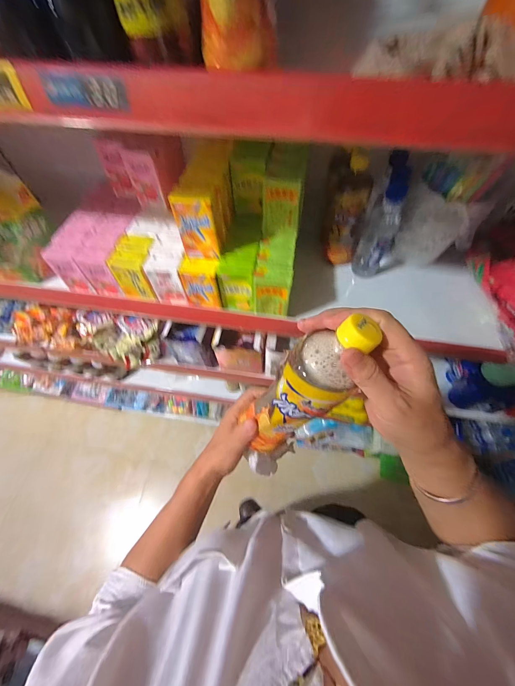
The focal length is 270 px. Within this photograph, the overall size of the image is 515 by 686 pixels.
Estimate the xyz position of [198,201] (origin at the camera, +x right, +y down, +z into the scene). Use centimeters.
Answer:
(-8.7, -20.9, 39.9)

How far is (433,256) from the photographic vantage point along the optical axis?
1.836ft

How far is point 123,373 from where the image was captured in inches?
41.96

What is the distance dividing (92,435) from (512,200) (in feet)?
5.57

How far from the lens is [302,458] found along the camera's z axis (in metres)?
1.29

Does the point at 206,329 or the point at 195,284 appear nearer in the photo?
the point at 195,284

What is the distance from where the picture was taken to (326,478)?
4.056 feet

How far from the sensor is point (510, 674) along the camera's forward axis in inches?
6.01

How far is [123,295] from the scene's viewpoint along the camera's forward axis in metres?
0.55

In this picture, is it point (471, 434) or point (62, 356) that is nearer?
point (62, 356)

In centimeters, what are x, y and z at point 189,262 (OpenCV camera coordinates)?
(-12.2, -14.3, 48.4)

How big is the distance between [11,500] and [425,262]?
186.1 centimetres

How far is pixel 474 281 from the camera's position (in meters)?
0.51

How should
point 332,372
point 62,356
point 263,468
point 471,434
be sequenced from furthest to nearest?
point 471,434 > point 62,356 > point 263,468 > point 332,372

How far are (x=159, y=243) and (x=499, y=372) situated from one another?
80.9 cm

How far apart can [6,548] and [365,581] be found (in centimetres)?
163.3

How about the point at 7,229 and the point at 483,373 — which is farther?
the point at 483,373

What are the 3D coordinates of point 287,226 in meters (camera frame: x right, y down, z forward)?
(0.054, -0.212, 0.492)

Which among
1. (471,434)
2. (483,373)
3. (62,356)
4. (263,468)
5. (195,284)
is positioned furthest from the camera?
(471,434)

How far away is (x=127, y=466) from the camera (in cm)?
127.4

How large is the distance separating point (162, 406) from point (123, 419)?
23.7 cm

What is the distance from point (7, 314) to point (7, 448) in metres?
0.87

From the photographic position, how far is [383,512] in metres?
1.10
